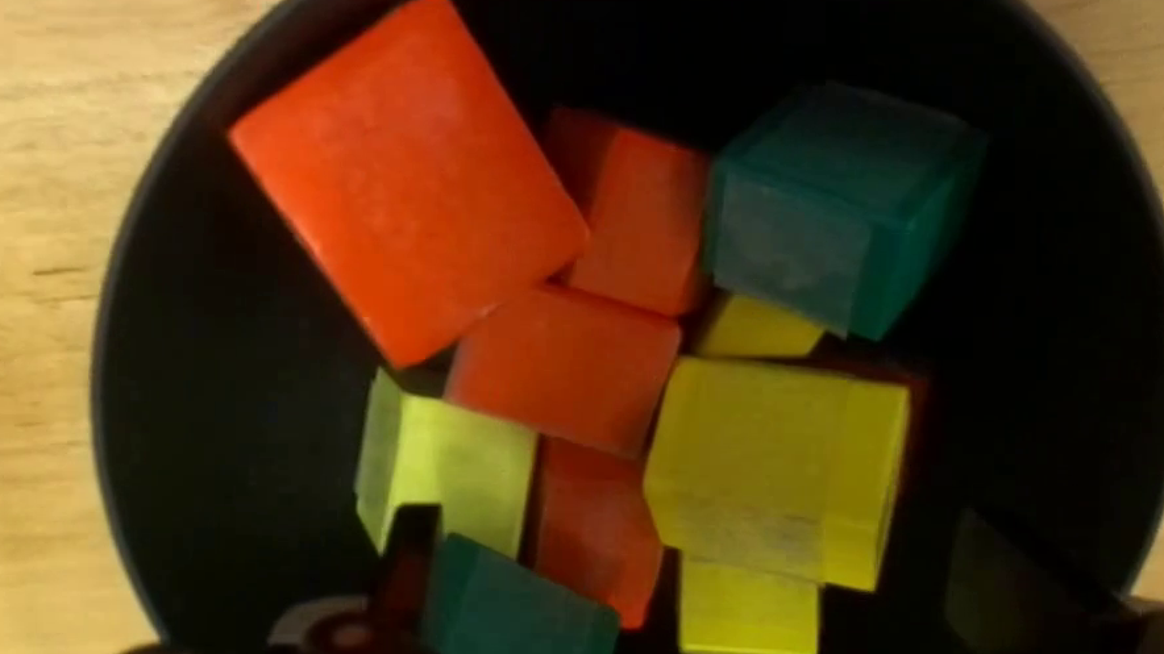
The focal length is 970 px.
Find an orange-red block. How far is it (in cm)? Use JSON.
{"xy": [393, 155], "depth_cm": 15.1}
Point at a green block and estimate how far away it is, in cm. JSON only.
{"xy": [843, 182], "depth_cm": 15.1}
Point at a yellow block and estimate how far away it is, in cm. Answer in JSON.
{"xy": [744, 609], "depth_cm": 19.2}
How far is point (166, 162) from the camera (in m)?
0.14
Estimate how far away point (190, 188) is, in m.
0.15
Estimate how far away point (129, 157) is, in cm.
20.1
